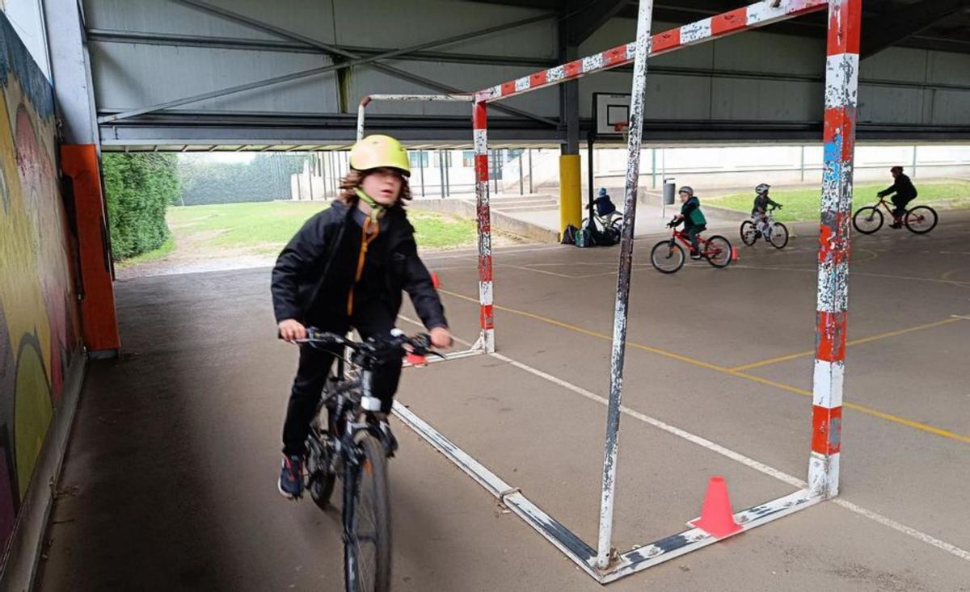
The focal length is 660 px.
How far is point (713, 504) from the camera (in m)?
3.01
